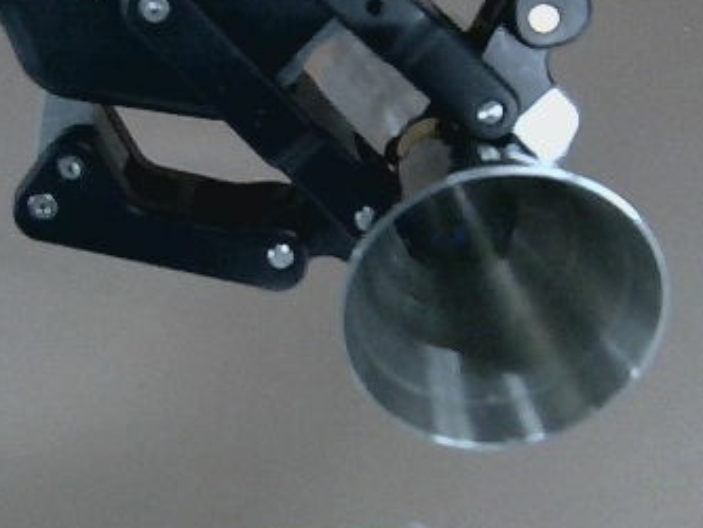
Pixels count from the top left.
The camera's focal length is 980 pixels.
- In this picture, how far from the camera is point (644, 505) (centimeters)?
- 44.1 centimeters.
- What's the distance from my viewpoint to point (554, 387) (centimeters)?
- 16.6 centimeters.
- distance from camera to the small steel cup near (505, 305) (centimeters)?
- 18.1 centimeters.
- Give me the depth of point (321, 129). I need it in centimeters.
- 18.9 centimeters.
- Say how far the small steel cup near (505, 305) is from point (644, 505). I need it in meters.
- 0.295 meters.
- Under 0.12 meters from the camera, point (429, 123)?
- No.
